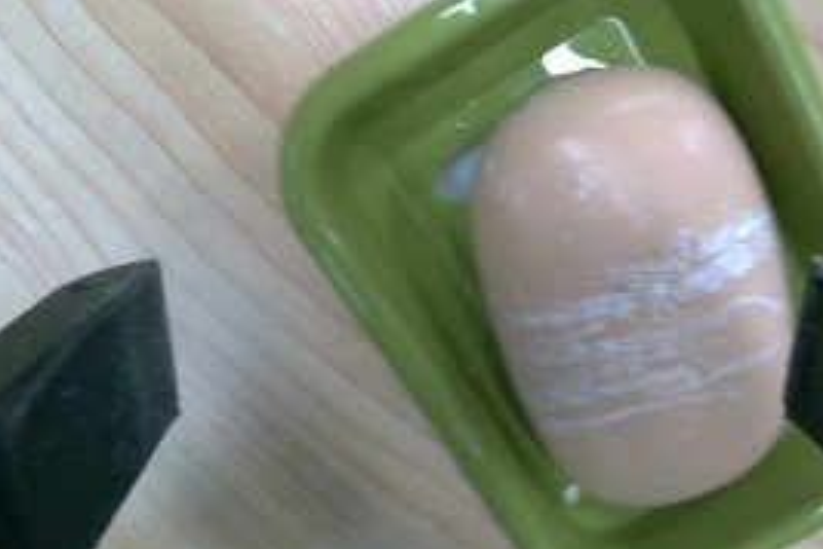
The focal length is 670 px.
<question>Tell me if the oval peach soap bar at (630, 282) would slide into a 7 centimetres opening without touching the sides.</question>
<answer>Yep.</answer>
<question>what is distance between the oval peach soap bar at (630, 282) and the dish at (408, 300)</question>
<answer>4.1 centimetres.</answer>
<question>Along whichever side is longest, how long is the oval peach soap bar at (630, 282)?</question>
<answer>8.3 centimetres.</answer>
